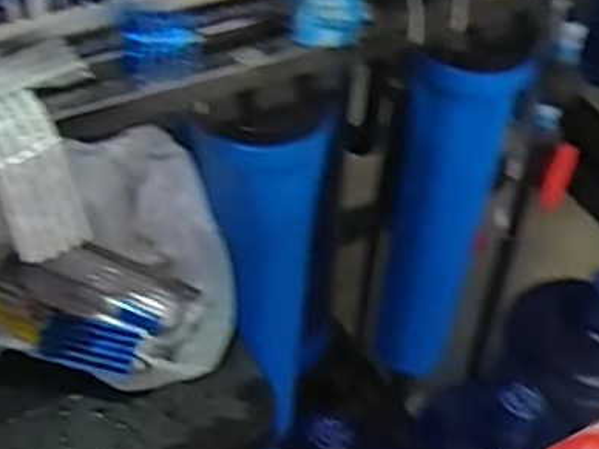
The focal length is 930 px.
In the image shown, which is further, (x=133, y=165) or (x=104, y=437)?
(x=133, y=165)

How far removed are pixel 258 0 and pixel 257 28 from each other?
4.5 cm

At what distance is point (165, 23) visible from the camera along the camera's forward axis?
74.3 cm

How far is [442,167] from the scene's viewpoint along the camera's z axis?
103.4 cm

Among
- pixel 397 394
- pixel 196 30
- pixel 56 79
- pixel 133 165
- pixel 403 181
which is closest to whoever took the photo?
pixel 56 79

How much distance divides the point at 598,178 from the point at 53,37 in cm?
154.1

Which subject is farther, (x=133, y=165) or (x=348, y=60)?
(x=133, y=165)

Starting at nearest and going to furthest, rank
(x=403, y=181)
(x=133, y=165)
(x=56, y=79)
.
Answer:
(x=56, y=79), (x=133, y=165), (x=403, y=181)

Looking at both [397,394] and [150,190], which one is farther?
[397,394]

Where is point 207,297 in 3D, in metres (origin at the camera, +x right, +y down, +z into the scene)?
(-0.085, 0.067, 0.863)

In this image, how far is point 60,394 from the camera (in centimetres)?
79.1

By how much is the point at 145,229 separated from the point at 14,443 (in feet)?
0.714

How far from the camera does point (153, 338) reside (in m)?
0.811

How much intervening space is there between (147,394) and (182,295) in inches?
3.88

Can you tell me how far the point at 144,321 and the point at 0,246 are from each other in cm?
14.8

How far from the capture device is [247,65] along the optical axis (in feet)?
2.453

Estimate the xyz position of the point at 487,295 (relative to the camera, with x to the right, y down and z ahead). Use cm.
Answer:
(26.2, 9.9, 129.2)

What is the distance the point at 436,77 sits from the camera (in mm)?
921

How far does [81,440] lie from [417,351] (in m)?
0.547

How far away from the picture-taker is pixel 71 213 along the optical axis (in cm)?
70.9

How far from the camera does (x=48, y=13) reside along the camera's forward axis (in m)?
0.768

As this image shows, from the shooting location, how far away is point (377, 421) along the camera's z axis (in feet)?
5.276

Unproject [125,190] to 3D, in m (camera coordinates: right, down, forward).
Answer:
(-0.165, -0.032, 0.891)
